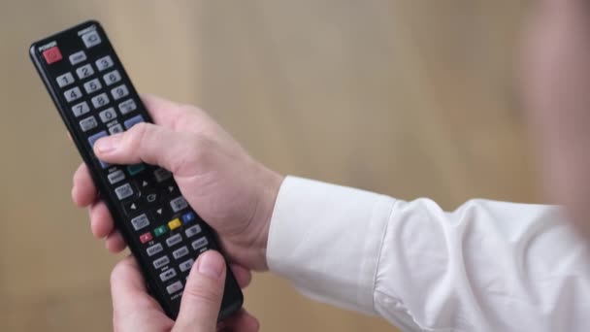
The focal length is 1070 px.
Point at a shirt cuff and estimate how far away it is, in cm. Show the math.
Position in the image: (328, 241)
Opposite edges: (291, 177), (371, 313)
Span in the image = sqrt((371 - 291)^2 + (313 - 177)^2) = 158 px
True span ≈ 10.2 cm
Distance from the camera = focal length * true span / span in the image = 1070 * 10.2 / 158 = 69.1 cm
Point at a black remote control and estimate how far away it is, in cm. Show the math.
Position in the image: (126, 187)
Opposite edges: (59, 33), (219, 318)
Span in the image = sqrt((219 - 59)^2 + (318 - 33)^2) = 327 px
True span ≈ 21.1 cm
Distance from the camera = focal length * true span / span in the image = 1070 * 21.1 / 327 = 69.0 cm
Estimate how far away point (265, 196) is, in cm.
70.1
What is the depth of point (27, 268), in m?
0.82
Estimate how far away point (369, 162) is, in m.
0.89
